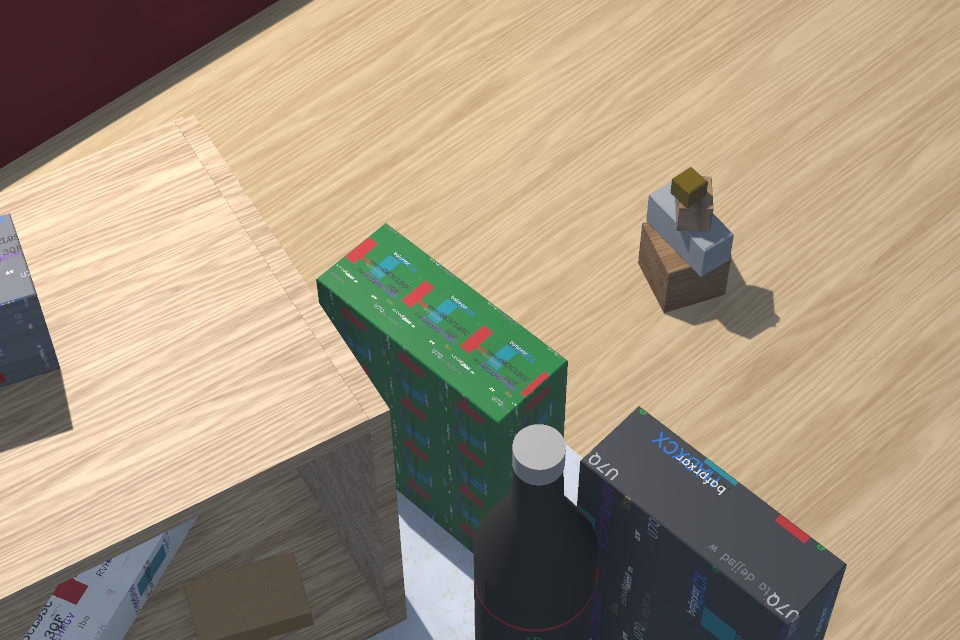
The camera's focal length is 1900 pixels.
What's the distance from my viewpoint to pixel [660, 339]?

around 1.5 m

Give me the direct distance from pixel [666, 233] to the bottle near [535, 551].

around 0.4 m

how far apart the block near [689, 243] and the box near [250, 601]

around 0.4 m

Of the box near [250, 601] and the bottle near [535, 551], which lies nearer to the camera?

the bottle

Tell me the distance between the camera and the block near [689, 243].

around 1.4 m

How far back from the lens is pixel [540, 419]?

around 1.2 m

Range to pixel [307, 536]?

around 1.4 m

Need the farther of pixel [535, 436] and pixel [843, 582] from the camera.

pixel [843, 582]

